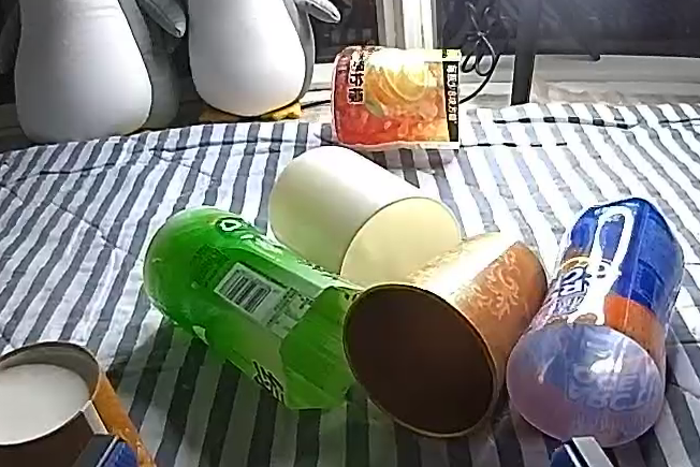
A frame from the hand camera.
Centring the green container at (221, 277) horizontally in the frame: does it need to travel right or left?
right

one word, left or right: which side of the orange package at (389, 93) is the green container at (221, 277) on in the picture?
left

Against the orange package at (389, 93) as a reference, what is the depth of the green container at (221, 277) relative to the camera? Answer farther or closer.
closer

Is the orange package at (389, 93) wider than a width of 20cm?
no

